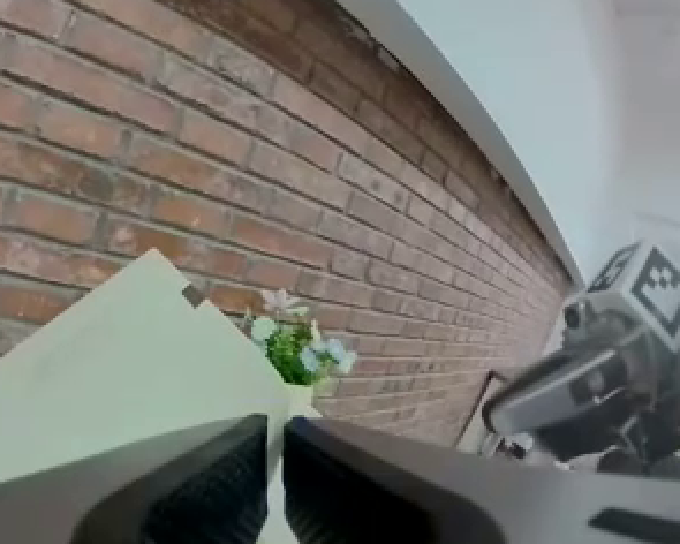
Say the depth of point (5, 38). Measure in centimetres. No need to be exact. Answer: 23cm
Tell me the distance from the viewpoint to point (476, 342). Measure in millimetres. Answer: 1444mm
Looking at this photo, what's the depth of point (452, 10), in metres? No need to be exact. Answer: 0.54m
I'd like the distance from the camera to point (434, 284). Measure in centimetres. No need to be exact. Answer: 103cm
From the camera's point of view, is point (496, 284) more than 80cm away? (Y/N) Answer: Y
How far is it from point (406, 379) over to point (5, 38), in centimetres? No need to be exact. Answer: 122cm
